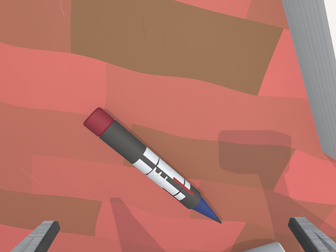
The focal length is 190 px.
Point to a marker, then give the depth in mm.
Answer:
[147, 161], 117 mm

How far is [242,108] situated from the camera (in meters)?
0.122

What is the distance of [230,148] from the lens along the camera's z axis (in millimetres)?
131

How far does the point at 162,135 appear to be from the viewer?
0.127m

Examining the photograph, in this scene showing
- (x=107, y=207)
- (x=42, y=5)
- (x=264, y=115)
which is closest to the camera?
(x=42, y=5)

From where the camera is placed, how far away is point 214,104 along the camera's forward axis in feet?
0.395

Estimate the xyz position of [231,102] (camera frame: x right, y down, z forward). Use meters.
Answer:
(0.040, -0.015, 0.120)

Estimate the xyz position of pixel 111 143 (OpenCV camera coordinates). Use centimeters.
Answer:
(-3.4, 1.0, 11.2)

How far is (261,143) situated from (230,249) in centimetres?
10.2

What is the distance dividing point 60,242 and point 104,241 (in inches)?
1.41

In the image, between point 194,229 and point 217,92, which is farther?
point 194,229

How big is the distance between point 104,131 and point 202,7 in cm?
8.7

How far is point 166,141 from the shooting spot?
12.8 centimetres

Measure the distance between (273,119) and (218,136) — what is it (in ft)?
0.123

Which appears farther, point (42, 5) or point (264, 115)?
point (264, 115)

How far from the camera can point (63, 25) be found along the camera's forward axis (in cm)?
10.2

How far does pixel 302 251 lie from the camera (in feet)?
0.557

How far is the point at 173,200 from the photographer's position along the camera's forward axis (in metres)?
0.146
